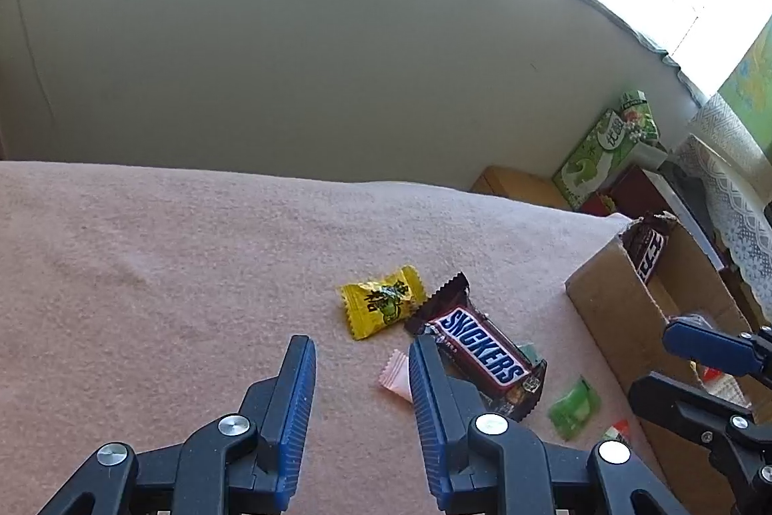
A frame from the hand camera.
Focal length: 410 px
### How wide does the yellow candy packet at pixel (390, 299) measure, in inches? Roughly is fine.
Roughly 1 in

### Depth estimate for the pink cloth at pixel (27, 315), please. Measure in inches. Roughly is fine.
Roughly 5 in

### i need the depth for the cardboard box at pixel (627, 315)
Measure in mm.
Roughly 225 mm

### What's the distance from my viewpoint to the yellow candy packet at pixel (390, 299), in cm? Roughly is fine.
Roughly 21 cm

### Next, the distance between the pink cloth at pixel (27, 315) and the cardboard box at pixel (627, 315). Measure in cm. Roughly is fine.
Roughly 34 cm

